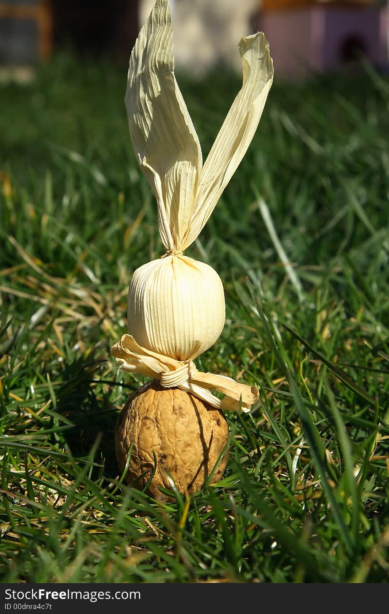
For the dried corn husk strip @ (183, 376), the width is 1 cm.
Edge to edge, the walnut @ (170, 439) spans 3 cm.
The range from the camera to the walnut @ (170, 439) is 27 cm.
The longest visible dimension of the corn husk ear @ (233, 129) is 7 cm.
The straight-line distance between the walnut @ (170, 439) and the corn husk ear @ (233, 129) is 10 cm.
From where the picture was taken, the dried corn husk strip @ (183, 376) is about 28 cm away.
